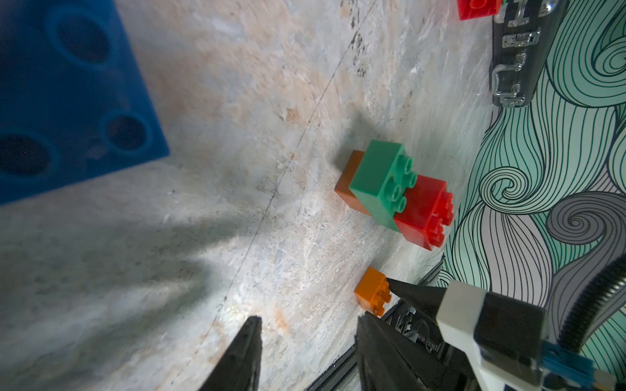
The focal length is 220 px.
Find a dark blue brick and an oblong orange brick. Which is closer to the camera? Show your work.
Dark blue brick: pixel (67, 102), depth ≈ 4.2 cm
Oblong orange brick: pixel (372, 291), depth ≈ 22.0 cm
Comparison: 4.2 < 22.0
Closer: dark blue brick
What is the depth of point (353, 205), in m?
0.16
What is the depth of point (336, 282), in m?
0.19
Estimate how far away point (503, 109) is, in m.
0.59
